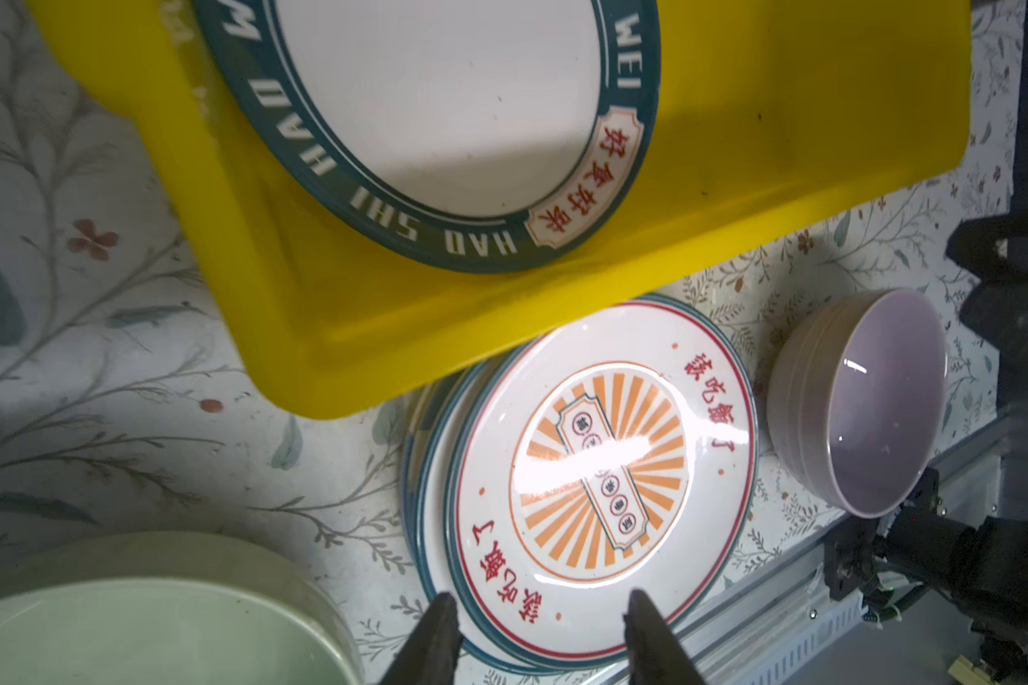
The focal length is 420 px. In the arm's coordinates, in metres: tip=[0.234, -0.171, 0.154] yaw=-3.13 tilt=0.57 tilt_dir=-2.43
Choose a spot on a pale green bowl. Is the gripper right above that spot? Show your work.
Pale green bowl: at (165, 641)
Where the gripper would land: (429, 470)
Gap right in the picture ≈ -0.108 m
Gap up in the picture ≈ -0.066 m
Picture right, in the arm's axes = (cos(yaw), sin(yaw)) = (cos(-3.13), sin(-3.13)) = (-1.000, -0.012)
Picture up, in the arm's axes = (-sin(yaw), cos(yaw)) = (0.012, -1.000)
Move = gap right × picture right + gap up × picture up = -0.108 × (-1.000, -0.012) + (-0.066) × (0.012, -1.000) = (0.107, 0.067) m
Target = tip + move = (0.234, -0.171) + (0.107, 0.067) = (0.341, -0.104) m
Length of the move = √(0.107² + 0.067²) = 0.126 m
Lined up (within 0.02 m)? 0.126 ≥ 0.02, so no
